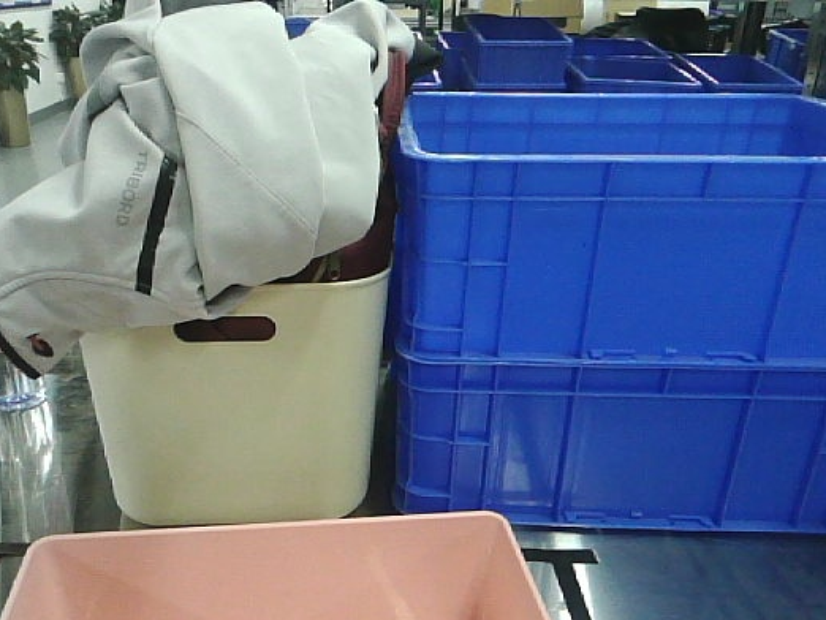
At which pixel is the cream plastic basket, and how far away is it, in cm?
(263, 407), 62.7 cm
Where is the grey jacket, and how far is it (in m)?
(208, 154), 0.459 m
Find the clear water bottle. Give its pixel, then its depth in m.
(15, 388), 0.865 m
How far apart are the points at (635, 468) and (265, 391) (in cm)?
32.1
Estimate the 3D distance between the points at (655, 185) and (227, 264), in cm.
31.6
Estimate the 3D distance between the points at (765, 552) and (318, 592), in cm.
40.1
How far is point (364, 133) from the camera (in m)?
0.53
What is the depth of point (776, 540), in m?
0.67
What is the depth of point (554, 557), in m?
0.65
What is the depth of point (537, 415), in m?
0.64
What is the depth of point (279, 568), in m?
0.54
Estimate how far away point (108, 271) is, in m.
0.48
